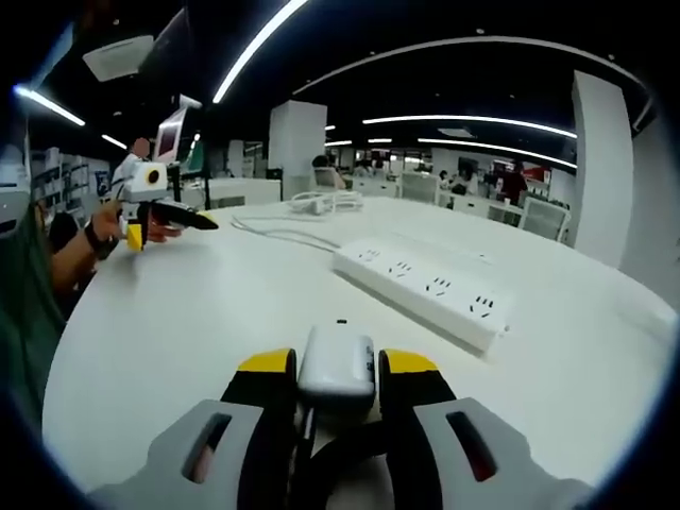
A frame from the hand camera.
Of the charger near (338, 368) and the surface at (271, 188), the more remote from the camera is the surface at (271, 188).
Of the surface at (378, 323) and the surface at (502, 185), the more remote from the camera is the surface at (502, 185).
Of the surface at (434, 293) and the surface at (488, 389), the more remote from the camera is the surface at (434, 293).
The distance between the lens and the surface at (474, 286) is 18 centimetres.
